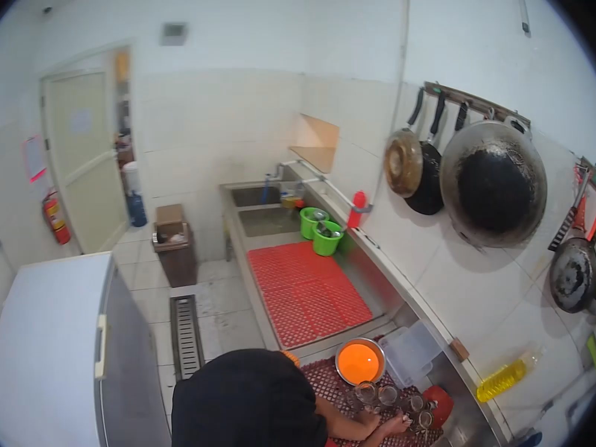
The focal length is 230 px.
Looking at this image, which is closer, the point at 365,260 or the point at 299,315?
the point at 299,315

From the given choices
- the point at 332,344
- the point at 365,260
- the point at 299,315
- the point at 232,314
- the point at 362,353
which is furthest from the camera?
the point at 232,314

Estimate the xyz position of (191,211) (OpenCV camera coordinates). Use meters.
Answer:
(-0.948, -0.110, 1.886)

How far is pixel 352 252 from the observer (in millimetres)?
1198

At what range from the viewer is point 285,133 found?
6.125 feet

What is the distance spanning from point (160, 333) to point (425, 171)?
6.964 ft

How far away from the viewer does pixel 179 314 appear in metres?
1.707

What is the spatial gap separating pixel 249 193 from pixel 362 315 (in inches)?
45.30

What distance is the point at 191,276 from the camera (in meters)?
2.053

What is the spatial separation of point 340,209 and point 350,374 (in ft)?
3.269

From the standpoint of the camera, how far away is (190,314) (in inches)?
68.51

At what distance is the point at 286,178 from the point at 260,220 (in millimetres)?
672

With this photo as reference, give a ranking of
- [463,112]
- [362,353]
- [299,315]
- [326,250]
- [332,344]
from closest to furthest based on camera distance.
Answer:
[463,112], [362,353], [332,344], [299,315], [326,250]

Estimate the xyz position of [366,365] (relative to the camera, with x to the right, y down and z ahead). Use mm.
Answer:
(261, 510, 692)

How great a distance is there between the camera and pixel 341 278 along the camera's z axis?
1.159 m

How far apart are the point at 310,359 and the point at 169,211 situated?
153.7cm

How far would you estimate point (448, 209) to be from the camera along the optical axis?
0.610 metres

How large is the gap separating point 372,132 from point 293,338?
163.5 cm

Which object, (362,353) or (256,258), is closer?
(362,353)

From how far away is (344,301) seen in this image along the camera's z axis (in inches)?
40.50

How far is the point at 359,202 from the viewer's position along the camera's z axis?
1159mm

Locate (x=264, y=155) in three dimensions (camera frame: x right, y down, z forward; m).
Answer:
(-0.278, -0.585, 1.888)

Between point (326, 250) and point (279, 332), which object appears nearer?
point (279, 332)
